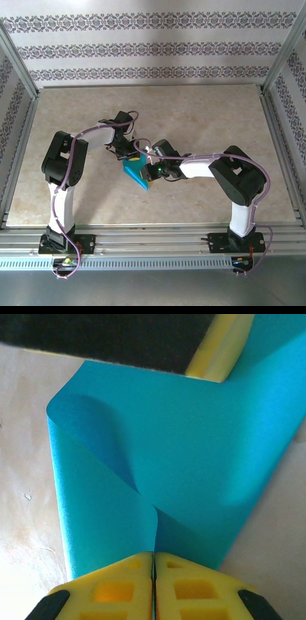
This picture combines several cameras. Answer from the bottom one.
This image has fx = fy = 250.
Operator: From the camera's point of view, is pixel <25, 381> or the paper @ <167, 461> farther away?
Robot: pixel <25, 381>
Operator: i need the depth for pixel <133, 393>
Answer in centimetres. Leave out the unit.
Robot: 10.4
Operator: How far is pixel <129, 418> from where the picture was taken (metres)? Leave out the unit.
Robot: 0.105
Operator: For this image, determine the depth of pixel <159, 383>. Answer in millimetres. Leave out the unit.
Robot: 98
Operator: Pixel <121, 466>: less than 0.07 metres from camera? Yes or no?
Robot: No.
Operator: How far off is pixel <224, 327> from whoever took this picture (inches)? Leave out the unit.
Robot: 2.0
